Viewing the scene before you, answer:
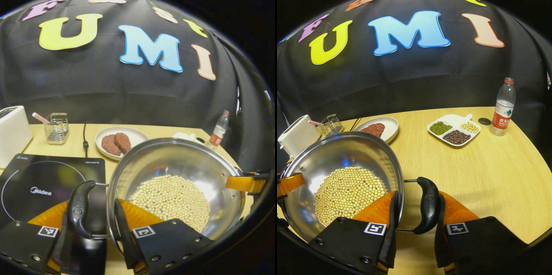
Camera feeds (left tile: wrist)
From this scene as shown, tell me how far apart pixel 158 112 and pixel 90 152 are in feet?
1.638

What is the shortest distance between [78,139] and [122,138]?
18.9cm

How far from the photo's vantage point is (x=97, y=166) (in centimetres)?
29.6

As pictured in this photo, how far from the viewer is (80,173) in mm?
258

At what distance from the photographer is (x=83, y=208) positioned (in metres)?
0.088

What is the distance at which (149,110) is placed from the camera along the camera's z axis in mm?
715

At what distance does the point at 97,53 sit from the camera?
1.462ft

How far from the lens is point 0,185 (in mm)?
124

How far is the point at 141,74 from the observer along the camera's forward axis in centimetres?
58.1

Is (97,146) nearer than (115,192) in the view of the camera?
No

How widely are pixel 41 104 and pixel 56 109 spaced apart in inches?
3.85

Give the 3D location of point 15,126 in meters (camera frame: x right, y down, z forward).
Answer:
(-0.408, -0.048, 0.258)

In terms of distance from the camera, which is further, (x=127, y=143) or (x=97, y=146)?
(x=127, y=143)

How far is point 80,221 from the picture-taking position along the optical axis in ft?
0.242

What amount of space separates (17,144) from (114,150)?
368mm

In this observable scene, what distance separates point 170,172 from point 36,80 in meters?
0.716

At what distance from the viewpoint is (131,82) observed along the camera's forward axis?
591 millimetres

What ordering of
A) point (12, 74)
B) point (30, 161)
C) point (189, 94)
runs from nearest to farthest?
point (30, 161), point (12, 74), point (189, 94)

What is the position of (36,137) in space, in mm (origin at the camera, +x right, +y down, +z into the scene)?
(-446, -1, 412)

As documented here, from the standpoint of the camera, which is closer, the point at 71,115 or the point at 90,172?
the point at 90,172

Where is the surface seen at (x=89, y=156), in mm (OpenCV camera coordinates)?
(-166, 77, 400)

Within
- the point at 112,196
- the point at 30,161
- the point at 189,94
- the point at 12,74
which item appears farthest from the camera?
the point at 189,94

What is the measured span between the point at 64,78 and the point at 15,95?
1.041ft
